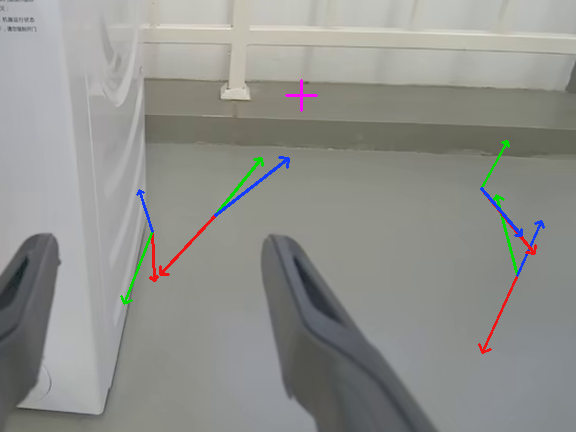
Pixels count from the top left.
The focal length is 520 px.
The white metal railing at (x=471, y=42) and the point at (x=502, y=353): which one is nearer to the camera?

the point at (x=502, y=353)

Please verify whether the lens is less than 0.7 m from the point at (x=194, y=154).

no

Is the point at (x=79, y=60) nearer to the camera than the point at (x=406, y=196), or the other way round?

the point at (x=79, y=60)

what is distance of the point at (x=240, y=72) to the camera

1.30 m

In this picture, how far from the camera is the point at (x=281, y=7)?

1.36 m

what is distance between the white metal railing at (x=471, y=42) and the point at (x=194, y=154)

0.71 m

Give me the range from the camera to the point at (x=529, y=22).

1.49 m

